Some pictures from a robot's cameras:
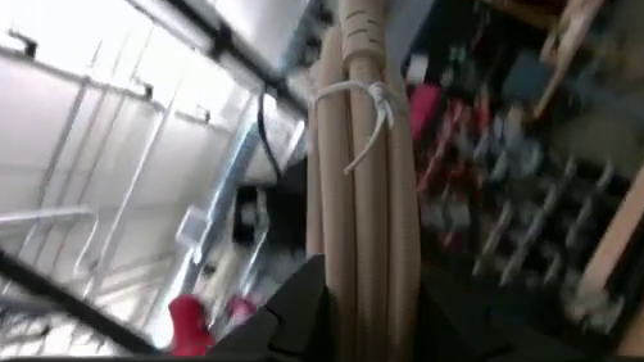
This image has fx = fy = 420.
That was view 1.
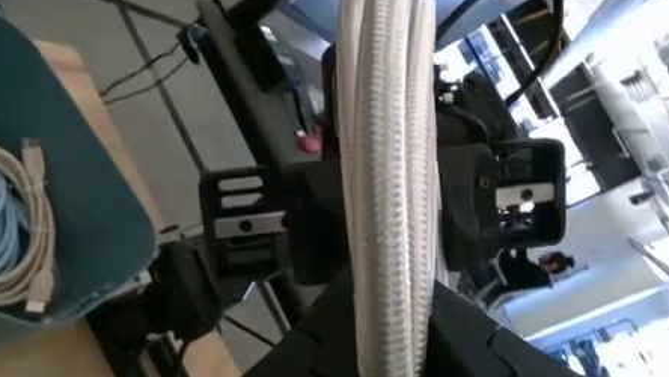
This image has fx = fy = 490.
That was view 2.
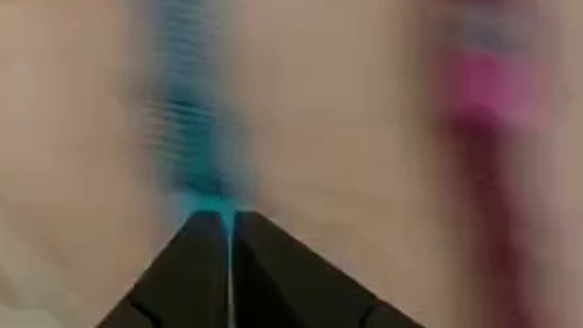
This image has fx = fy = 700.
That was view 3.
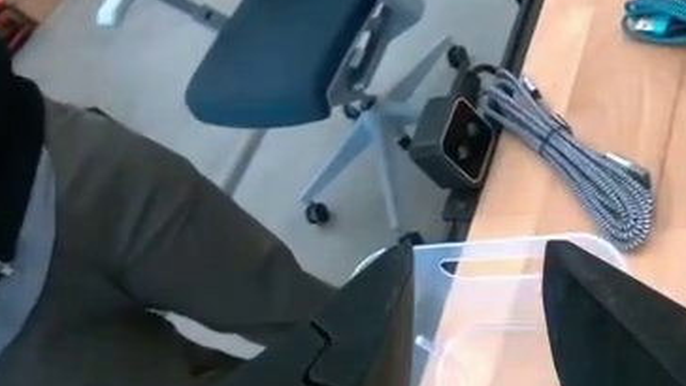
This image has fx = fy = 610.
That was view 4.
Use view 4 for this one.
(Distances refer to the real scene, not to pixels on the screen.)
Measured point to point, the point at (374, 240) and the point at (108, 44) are 3.0 m apart.
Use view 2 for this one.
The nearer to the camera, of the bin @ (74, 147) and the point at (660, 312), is the bin @ (74, 147).
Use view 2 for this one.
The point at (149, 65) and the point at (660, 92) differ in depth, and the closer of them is the point at (149, 65).
